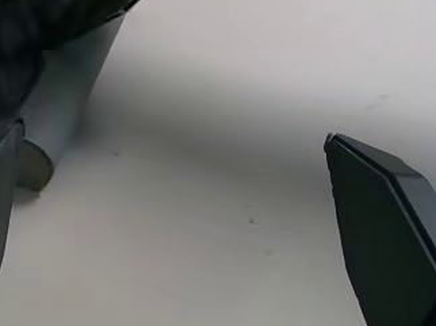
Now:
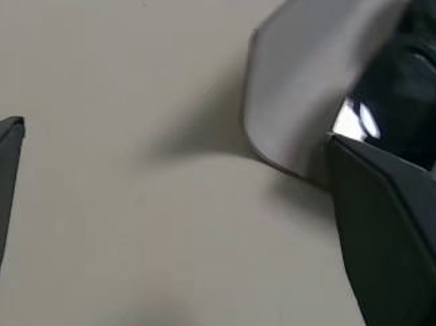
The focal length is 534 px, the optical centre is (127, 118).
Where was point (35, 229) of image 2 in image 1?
out of view
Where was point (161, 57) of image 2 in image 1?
out of view
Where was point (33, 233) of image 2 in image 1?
out of view
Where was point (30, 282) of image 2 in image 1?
out of view
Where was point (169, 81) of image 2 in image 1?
out of view
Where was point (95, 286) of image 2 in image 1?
out of view
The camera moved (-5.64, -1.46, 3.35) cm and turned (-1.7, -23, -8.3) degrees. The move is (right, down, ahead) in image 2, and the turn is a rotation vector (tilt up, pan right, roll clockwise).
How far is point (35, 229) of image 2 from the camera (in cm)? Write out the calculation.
Match in image 1: out of view, so can't triangulate
Estimated depth: about 20.0 cm
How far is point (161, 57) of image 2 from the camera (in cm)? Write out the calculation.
Match in image 1: out of view, so can't triangulate
Estimated depth: about 26.9 cm
